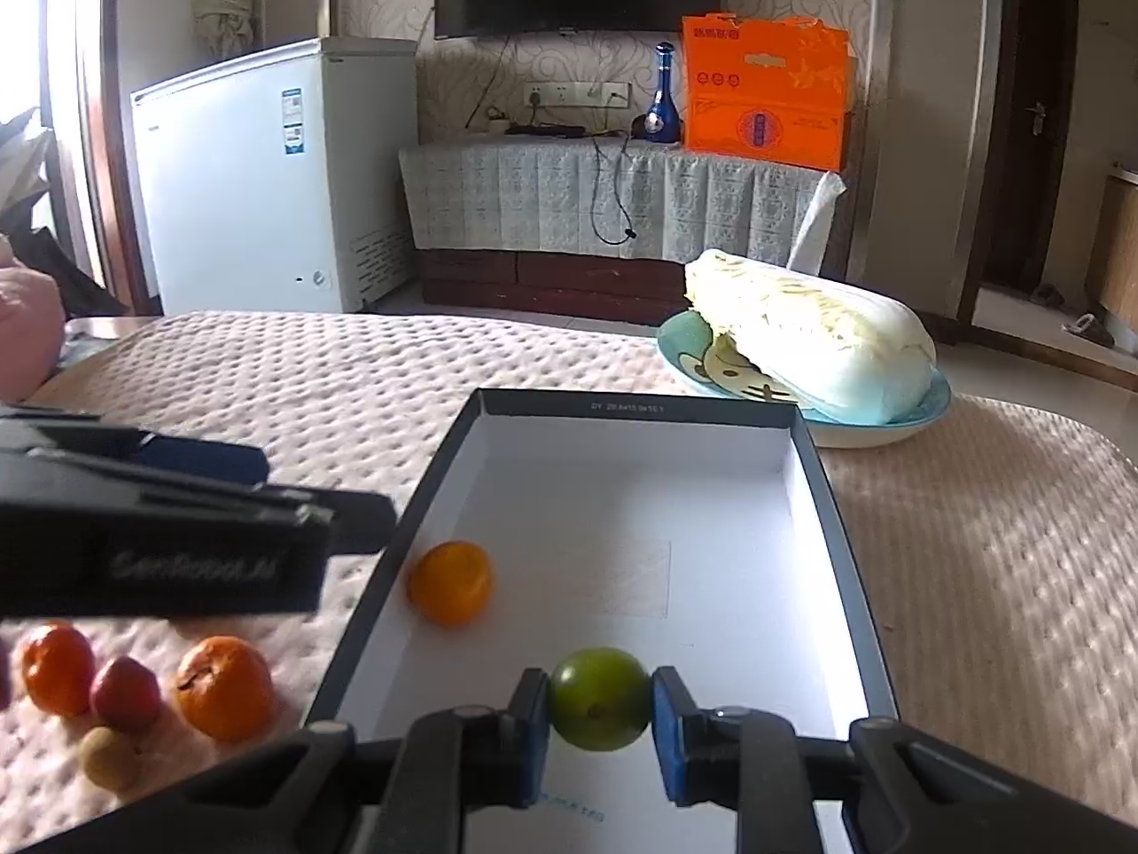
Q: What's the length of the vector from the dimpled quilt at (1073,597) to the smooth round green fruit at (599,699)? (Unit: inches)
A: Roughly 11.2 in.
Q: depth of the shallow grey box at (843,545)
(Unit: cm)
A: Roughly 24.2 cm.
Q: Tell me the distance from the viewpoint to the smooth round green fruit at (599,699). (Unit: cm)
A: Roughly 13.6 cm.
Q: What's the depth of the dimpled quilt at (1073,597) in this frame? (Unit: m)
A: Roughly 0.275 m.
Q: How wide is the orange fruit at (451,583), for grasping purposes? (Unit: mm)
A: Roughly 37 mm.
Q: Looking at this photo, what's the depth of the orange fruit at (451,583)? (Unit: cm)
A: Roughly 24.9 cm.
